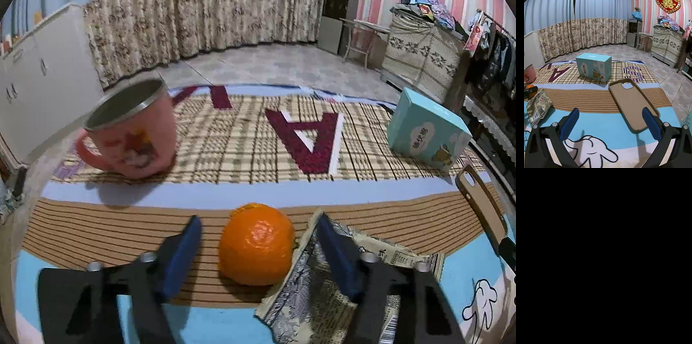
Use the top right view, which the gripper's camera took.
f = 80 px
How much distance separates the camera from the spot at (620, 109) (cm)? 16.6 centimeters.
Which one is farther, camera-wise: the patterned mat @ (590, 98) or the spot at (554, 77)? The spot at (554, 77).
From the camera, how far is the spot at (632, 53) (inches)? 74.8 inches.
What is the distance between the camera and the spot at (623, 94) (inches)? 7.9 inches.
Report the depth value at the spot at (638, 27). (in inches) 77.9 inches.
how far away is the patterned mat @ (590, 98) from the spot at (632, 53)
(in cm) 201.4 centimeters.
